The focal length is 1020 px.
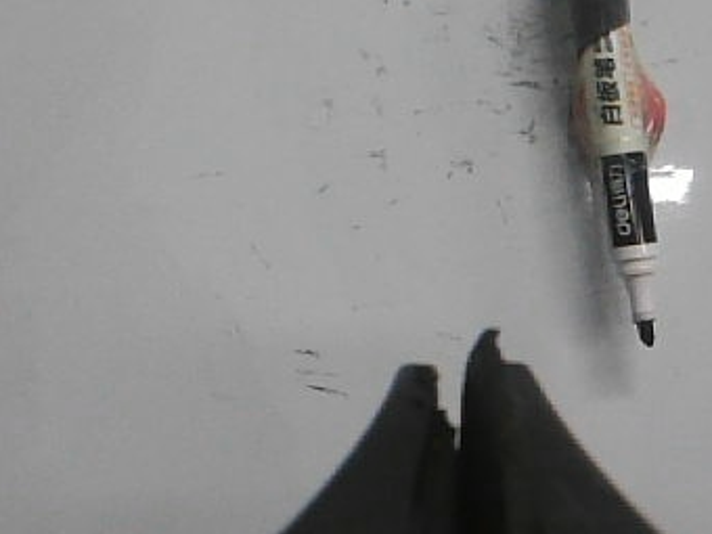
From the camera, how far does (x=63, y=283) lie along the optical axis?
0.358 metres

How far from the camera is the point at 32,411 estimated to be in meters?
0.361

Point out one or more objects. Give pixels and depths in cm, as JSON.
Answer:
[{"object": "whiteboard", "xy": [72, 61], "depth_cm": 35.6}, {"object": "black-capped marker", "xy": [614, 103], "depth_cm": 29.9}]

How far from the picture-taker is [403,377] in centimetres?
12.4

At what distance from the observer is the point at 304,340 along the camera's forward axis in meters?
0.345

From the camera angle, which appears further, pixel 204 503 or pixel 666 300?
pixel 204 503

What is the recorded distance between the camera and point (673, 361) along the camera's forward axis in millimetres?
327

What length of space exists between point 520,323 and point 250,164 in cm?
10.4

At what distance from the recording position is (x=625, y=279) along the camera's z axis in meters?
0.318

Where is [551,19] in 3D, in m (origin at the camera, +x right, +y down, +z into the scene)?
(0.064, -0.081, 0.330)

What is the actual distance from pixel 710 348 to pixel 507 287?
0.069 metres

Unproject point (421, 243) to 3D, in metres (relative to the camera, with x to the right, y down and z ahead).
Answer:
(0.022, -0.008, 0.338)

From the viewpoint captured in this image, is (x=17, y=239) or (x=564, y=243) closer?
(x=564, y=243)

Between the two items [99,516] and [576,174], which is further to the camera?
[99,516]

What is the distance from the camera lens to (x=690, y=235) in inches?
12.81

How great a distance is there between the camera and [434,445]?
0.361 feet

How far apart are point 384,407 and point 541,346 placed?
0.741ft

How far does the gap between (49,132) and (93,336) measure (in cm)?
7.0
